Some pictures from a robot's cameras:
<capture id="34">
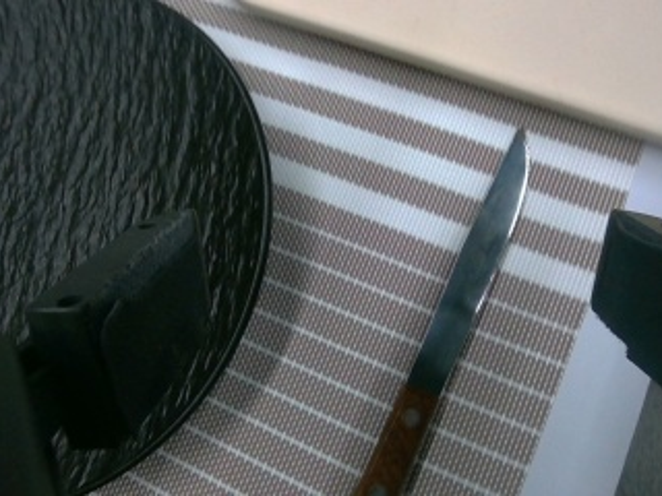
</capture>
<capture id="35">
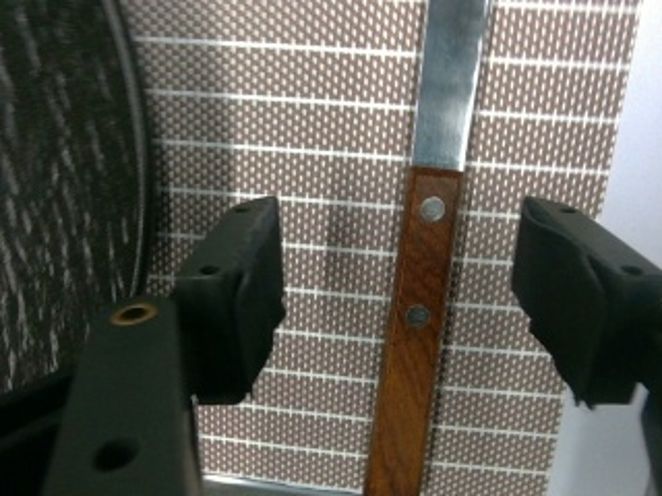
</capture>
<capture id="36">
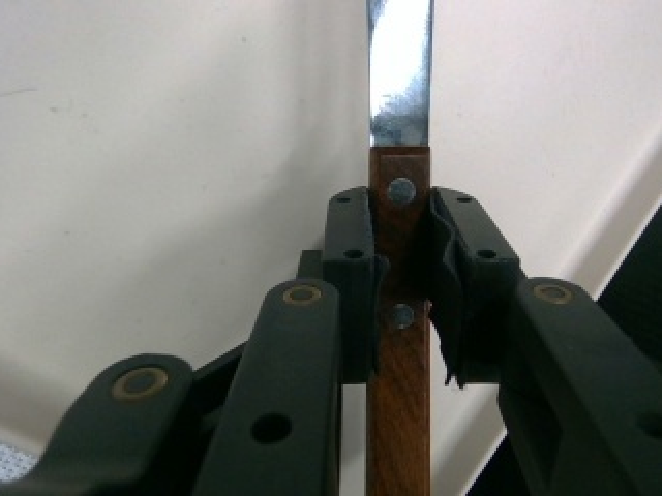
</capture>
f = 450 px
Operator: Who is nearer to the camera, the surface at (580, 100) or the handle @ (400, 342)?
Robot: It looks like the handle @ (400, 342) is nearer.
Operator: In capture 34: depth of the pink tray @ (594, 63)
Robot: The depth is 16.9 cm.
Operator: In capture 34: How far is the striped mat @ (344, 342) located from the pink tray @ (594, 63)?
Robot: The distance is about 14.8 cm.
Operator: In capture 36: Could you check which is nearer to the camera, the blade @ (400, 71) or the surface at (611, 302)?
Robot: The blade @ (400, 71), by the look of it.
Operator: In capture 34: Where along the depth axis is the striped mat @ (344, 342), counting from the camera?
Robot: Around 17.2 cm.
